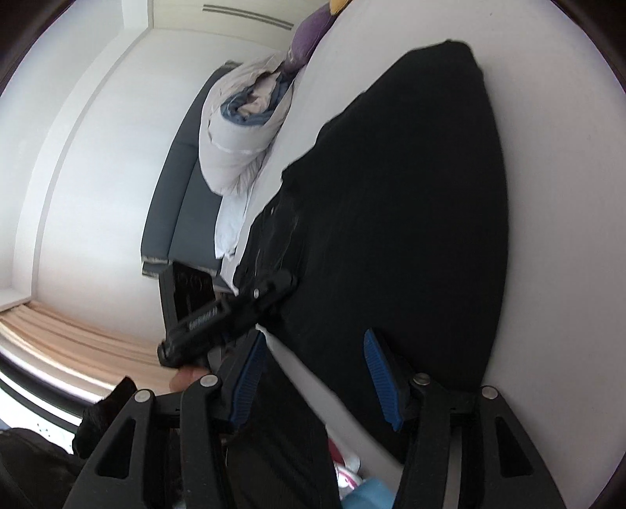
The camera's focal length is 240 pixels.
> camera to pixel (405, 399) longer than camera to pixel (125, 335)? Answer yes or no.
No.
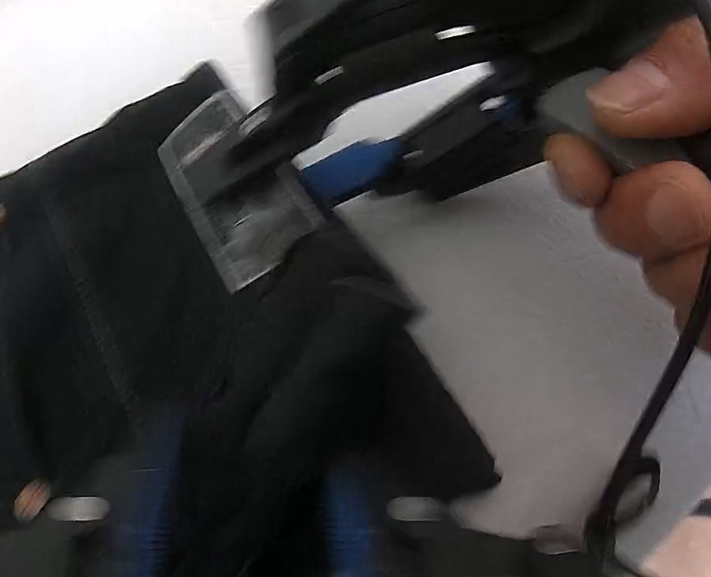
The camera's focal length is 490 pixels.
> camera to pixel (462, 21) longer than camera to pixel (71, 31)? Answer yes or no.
No.
